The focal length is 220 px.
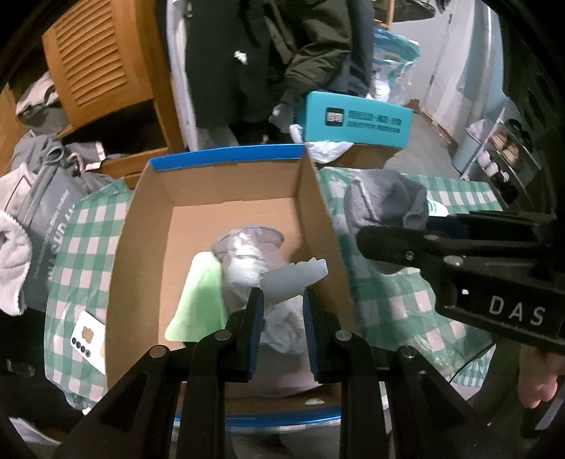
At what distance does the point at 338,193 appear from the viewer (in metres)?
0.35

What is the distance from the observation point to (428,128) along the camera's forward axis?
1.33 m

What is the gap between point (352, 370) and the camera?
5.8cm

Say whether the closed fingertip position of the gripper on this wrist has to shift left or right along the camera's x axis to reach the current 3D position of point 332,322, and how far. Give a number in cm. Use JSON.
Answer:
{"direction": "right", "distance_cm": 2.3}

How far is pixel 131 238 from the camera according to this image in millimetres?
213

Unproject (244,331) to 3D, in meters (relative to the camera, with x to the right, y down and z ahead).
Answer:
(-0.015, 0.038, 0.081)

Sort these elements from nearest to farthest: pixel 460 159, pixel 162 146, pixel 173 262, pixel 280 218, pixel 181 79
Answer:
pixel 173 262 → pixel 280 218 → pixel 181 79 → pixel 162 146 → pixel 460 159

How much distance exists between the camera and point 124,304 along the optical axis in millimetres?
182

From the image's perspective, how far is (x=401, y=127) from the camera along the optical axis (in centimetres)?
52.0

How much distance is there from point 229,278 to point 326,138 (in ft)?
1.53

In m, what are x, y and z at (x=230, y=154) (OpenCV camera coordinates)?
(-0.067, -0.111, 0.269)

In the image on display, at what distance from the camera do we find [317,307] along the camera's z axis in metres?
0.10

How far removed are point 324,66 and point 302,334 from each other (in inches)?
21.31

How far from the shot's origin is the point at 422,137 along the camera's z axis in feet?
4.00

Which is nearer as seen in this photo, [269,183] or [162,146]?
[269,183]

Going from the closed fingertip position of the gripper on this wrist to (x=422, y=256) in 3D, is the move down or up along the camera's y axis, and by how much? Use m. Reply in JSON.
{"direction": "up", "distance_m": 0.027}

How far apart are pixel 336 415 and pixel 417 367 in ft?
0.39

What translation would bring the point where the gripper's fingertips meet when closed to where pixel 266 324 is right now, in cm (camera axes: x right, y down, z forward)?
(-1.4, 4.6, 6.0)

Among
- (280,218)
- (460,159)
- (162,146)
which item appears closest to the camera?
(280,218)

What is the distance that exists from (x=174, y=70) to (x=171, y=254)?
0.53m

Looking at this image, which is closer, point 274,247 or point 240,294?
point 240,294

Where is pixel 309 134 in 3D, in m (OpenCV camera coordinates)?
(0.073, -0.267, 0.510)

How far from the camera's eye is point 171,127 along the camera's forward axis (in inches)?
23.98

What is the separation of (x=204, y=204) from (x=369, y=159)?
0.53 metres

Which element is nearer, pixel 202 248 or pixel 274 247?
pixel 274 247

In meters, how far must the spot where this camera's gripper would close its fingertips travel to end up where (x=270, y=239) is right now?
0.14

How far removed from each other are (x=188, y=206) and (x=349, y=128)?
448 mm
